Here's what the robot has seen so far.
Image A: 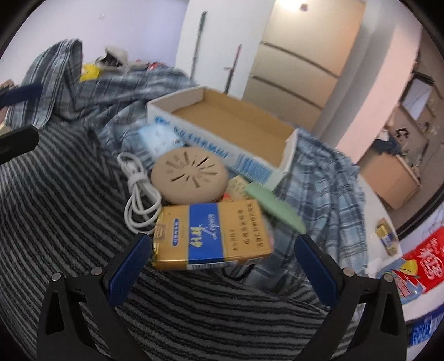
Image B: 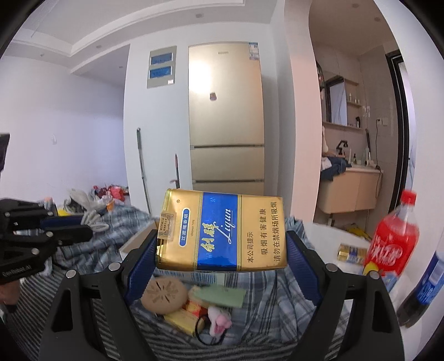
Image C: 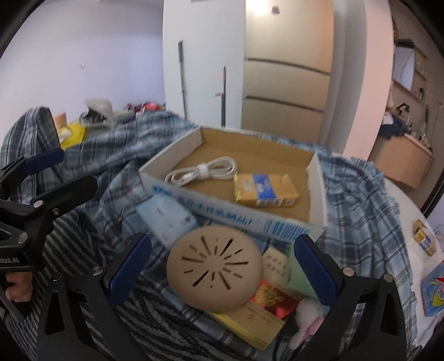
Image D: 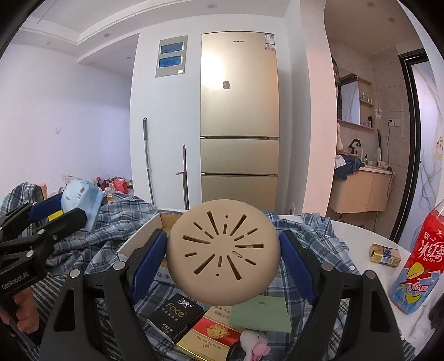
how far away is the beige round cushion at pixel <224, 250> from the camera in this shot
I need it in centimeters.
10.5 centimeters.
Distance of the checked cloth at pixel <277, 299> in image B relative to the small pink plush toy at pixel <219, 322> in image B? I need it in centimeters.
10.9 centimeters.
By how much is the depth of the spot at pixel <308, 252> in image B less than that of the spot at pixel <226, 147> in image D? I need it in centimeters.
101.1 centimeters.
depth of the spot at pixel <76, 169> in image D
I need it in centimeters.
202.3 centimeters.
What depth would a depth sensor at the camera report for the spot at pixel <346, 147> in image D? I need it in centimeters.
142.0 centimeters.
